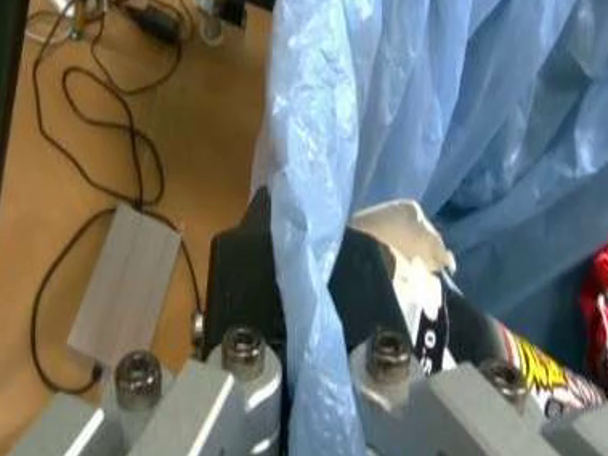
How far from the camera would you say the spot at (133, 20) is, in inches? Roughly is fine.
49 inches
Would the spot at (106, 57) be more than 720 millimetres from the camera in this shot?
yes
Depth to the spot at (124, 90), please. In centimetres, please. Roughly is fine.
113 centimetres
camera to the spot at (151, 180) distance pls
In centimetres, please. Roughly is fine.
106 centimetres
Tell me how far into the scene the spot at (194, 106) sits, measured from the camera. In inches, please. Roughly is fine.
47 inches
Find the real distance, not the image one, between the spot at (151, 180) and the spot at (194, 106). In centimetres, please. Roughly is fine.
21 centimetres
